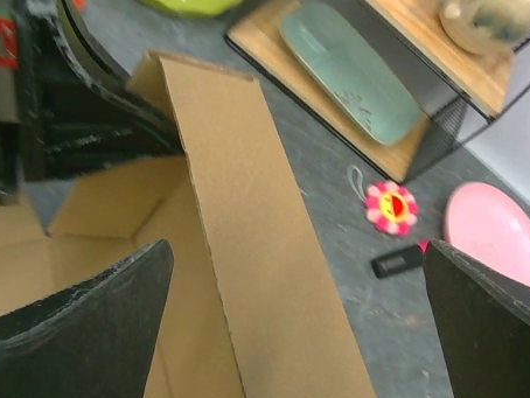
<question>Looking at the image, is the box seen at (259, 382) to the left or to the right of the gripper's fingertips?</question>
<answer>left</answer>
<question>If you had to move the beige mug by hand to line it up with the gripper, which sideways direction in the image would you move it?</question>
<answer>left</answer>
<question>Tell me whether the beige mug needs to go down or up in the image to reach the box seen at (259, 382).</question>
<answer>down</answer>
